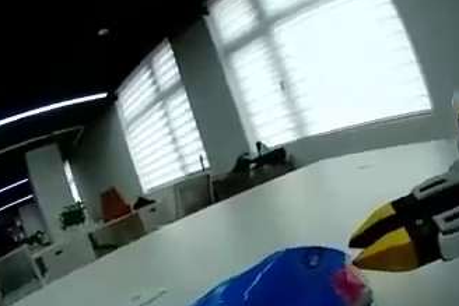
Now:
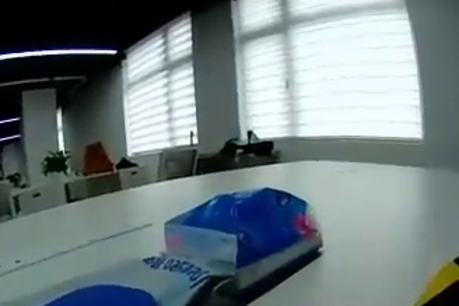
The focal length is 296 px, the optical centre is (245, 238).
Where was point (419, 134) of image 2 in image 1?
[427, 105]
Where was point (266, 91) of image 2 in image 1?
[264, 98]
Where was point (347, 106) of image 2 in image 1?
[349, 94]
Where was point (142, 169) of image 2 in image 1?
[159, 205]
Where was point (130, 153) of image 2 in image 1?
[145, 189]
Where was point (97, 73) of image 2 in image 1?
[93, 119]
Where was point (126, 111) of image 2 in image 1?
[131, 149]
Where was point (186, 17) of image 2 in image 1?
[166, 44]
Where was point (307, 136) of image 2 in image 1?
[317, 133]
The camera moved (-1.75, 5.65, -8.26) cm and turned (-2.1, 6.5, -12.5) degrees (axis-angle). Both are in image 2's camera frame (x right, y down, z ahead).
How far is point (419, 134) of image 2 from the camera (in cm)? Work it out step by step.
Match in image 1: (427, 105)
Lens distortion: too large to triangulate
Depth ≈ 177.7 cm
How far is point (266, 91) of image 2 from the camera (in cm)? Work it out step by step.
Match in image 1: (264, 98)
Lens distortion: too large to triangulate
Depth ≈ 251.7 cm
